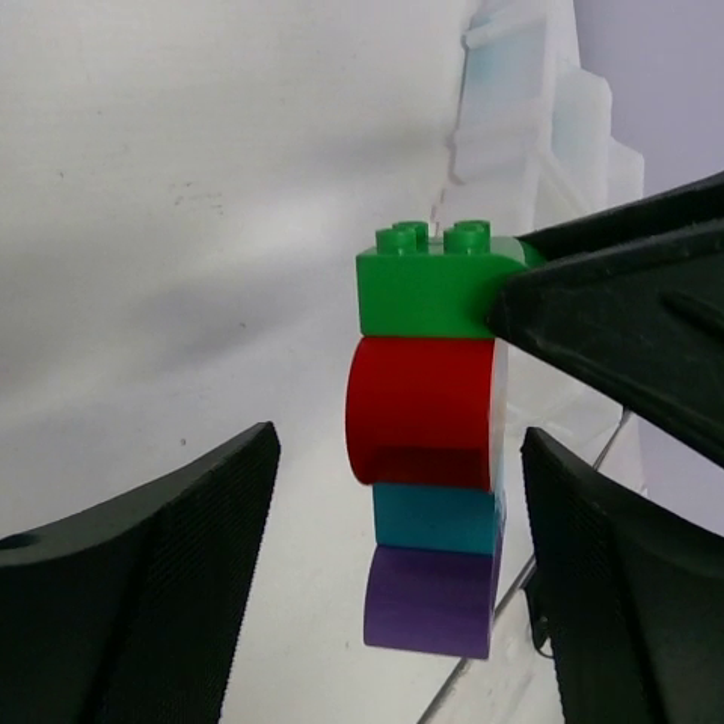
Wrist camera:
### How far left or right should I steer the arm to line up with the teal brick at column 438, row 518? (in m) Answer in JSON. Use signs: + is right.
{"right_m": 0.011}

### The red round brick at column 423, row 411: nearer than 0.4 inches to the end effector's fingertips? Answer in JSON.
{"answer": false}

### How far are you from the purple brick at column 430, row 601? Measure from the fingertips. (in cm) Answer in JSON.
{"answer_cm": 4.1}

